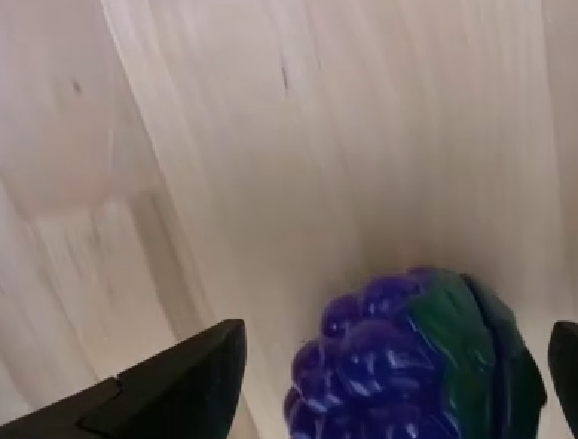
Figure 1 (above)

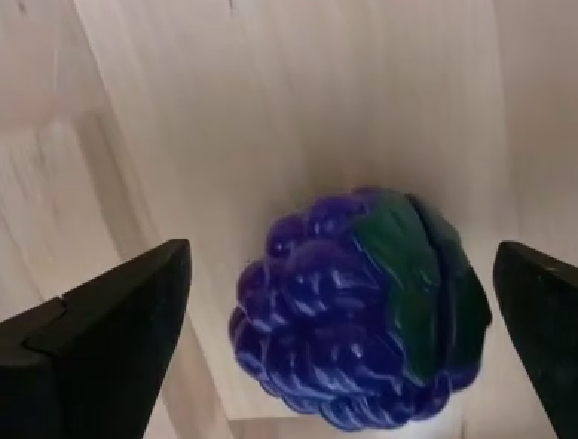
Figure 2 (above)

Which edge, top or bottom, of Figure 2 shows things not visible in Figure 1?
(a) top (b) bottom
(b)
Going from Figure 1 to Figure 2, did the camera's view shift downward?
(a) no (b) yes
(b)
